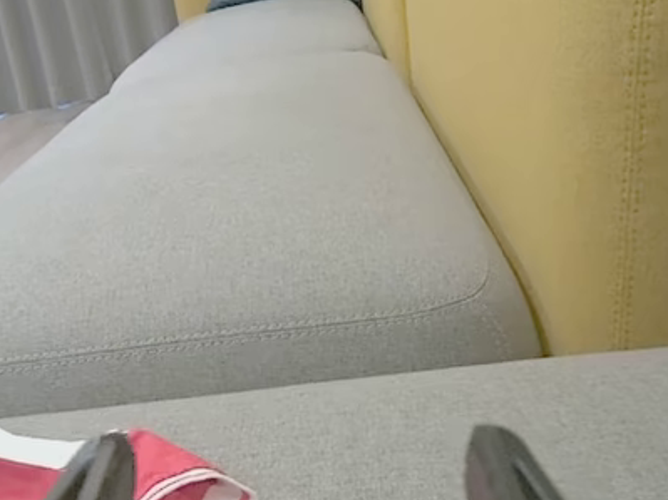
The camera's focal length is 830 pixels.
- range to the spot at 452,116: 97.5 centimeters
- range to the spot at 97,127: 115.5 centimeters
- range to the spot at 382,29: 193.7 centimeters
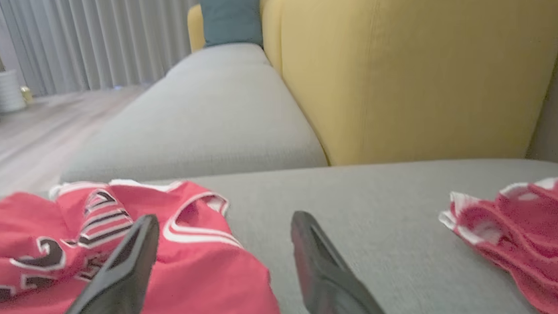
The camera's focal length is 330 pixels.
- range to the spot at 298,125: 75.1 centimeters
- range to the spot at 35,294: 20.9 centimeters
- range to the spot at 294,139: 67.7 centimeters
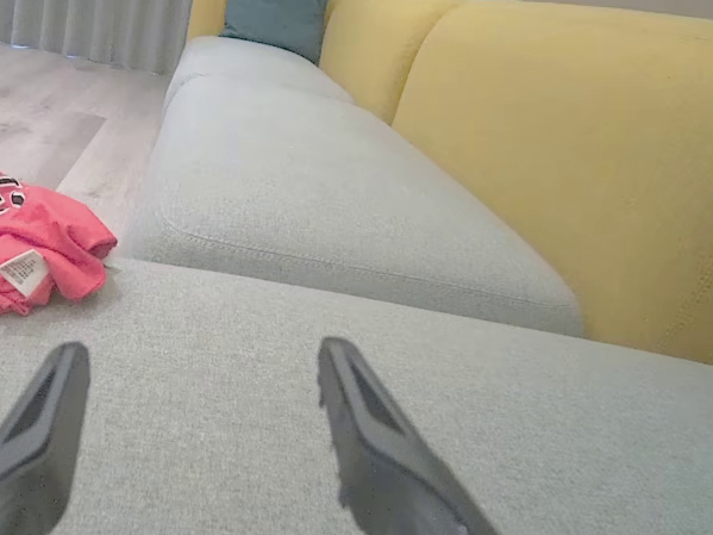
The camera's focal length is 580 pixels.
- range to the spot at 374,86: 190.4 centimeters
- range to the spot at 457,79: 139.5 centimeters
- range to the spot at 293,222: 69.2 centimeters
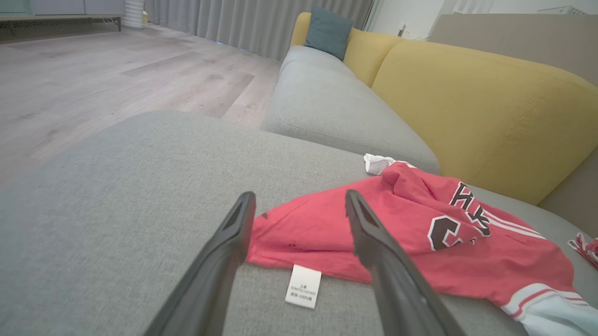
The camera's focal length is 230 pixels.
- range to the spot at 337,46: 245.5 centimeters
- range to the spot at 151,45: 214.1 centimeters
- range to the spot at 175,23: 313.2 centimeters
